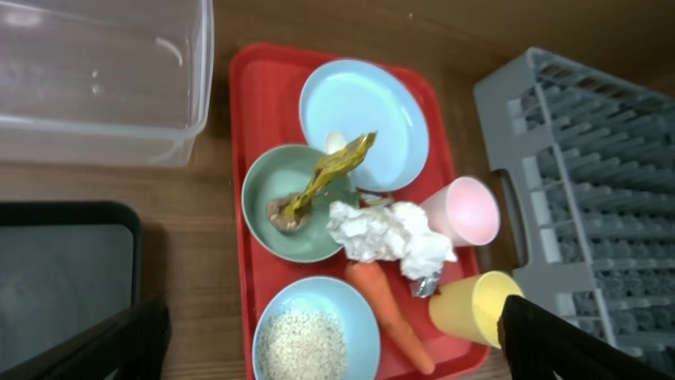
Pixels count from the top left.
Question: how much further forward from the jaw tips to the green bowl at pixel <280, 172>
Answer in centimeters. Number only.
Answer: 27.1

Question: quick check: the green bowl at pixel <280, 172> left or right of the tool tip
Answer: left

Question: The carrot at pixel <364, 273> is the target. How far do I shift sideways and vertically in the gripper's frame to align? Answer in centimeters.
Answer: right 2.7, down 15.6

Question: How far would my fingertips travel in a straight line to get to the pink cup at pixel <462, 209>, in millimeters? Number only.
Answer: 306

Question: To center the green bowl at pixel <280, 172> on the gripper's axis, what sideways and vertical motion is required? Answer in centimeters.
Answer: left 6.3, down 7.3

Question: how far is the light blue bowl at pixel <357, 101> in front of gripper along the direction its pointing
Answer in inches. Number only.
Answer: 15.6

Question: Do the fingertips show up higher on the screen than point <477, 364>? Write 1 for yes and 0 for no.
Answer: 1

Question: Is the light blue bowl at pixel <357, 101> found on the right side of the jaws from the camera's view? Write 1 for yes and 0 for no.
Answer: 1

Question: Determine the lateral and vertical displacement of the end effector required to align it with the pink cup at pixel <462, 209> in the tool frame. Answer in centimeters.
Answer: right 13.4, down 10.9

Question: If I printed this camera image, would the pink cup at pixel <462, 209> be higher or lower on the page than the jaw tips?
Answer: higher

